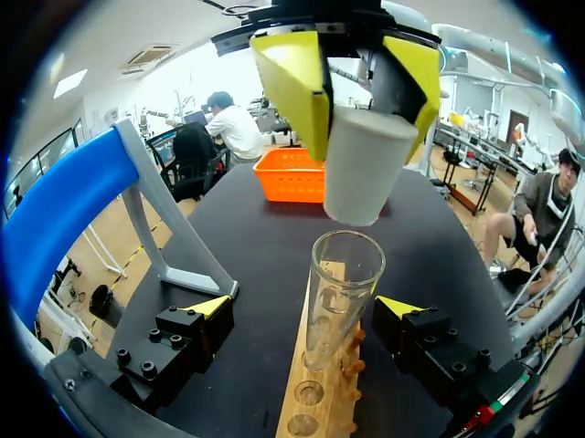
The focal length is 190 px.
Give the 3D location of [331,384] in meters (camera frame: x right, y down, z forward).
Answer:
(0.032, 0.169, 0.158)

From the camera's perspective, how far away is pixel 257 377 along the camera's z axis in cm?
17.8

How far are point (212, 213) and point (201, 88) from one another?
16.100 feet

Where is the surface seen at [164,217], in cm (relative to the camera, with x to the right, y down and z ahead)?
(-15.3, -1.2, 17.6)

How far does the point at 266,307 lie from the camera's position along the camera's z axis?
25.6 centimetres

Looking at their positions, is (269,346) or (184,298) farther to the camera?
(184,298)

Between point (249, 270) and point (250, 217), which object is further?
point (250, 217)

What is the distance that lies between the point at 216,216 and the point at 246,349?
0.319 meters

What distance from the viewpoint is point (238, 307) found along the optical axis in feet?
0.839

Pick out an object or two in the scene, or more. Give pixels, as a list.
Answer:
- white stopper (365, 174)
- clear glass test tube (338, 287)

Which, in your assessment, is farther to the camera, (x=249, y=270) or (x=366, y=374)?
(x=249, y=270)

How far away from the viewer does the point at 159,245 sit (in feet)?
4.845

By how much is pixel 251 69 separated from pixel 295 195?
5.421m

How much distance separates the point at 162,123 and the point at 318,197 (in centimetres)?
383.3

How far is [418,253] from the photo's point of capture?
1.027 ft

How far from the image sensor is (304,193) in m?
0.428

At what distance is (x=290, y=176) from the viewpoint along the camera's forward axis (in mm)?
397

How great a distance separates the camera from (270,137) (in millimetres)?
3420
